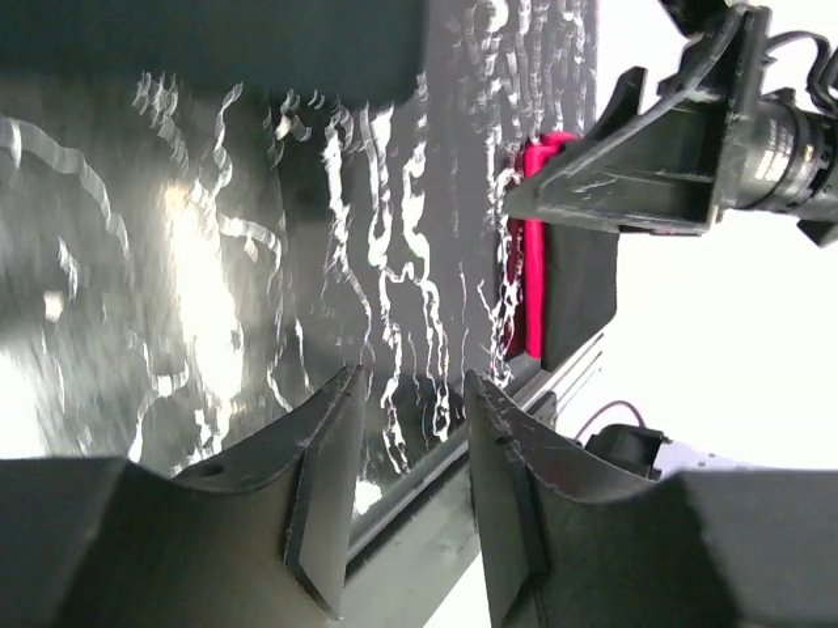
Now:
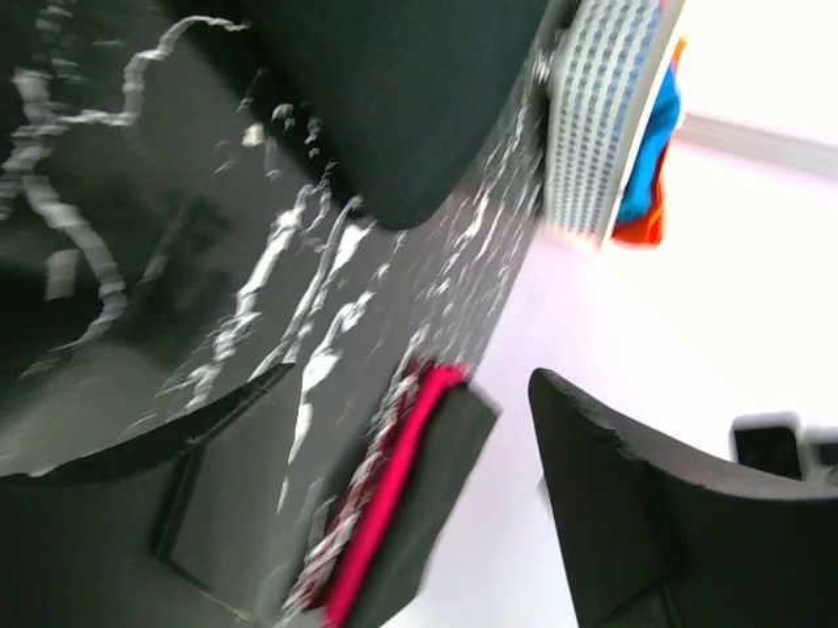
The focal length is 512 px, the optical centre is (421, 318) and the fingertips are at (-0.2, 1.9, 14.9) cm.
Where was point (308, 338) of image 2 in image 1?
[392, 198]
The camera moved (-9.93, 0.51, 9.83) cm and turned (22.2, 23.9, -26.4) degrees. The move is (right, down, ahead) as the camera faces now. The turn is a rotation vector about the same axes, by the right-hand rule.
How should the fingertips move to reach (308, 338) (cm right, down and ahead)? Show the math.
In image 1: (392, 198)
Lens distortion: small
Corrected for the turn = (392, 198) rotated by (-22.2, -23.9, 26.4) degrees = (184, 340)
Parallax in x = 184 - 308 = -124 px
Pixels from centre = 184 - 421 = -237 px
Depth = (focal length · move right - pixels from centre · move ahead) / parallax = (512 · (-9.93) - (-237) · 9.83) / (-124) = (-5084.16 - (-2329.71)) / (-124) = -2754.45 / (-124) = 22.2 cm
Right of the camera = (x - centre x) · depth / focal length = (308 - 421) · 22.2 / 512 = -4.9 cm
Down from the camera = (y - centre y) · depth / focal length = (338 - 318) · 22.2 / 512 = 0.9 cm
From the fingertips = (right, down, depth) - fingertips = (-4.9, 0.9, 22.2) - (-0.2, 1.9, 14.9) = (-4.7, -1.0, 7.3) cm
Between the fingers? no
